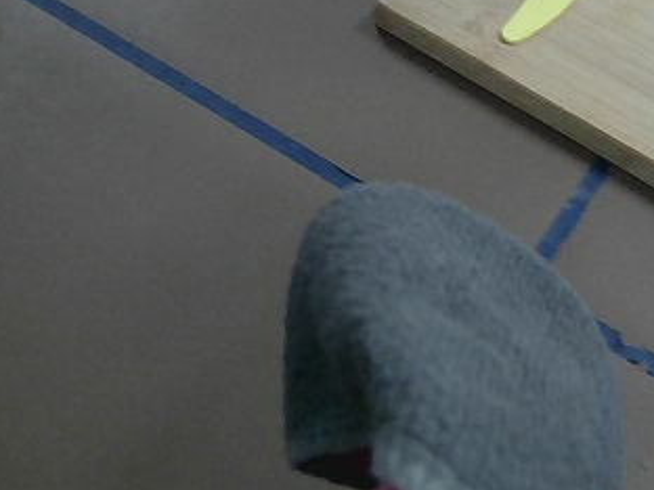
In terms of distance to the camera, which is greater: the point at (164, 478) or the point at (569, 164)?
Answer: point at (569, 164)
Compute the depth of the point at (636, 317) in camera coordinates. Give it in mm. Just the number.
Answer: 406
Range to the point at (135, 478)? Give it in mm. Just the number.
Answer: 371
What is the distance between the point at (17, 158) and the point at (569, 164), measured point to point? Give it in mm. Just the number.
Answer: 250
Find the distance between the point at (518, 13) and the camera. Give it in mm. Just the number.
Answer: 484
